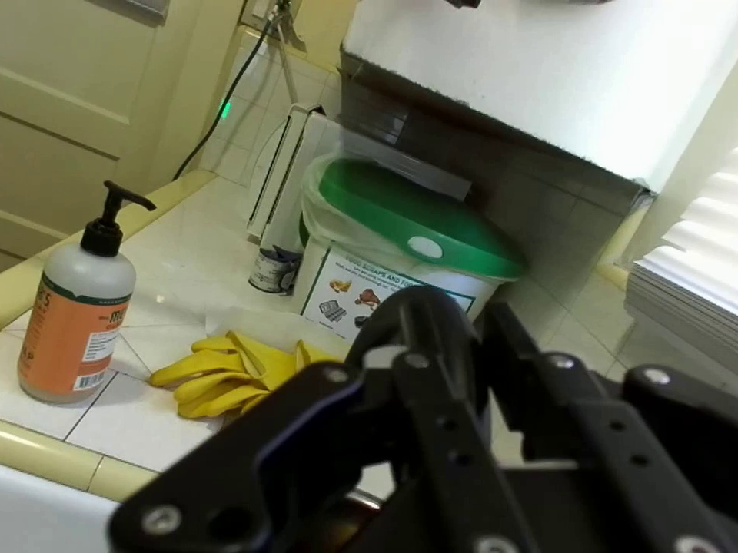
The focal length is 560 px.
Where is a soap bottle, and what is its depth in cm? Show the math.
Pixel: (78, 314)
Endpoints: (48, 402), (118, 186)
Size in the image = √((118 − 48)² + (402 − 186)²) = 227 px
Actual size ≈ 18.0 cm
Distance = focal length × actual size / size in the image = 560 × 18.0 / 227 = 44.4 cm
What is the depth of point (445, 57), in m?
0.539
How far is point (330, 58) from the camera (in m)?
1.345
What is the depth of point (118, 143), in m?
1.480
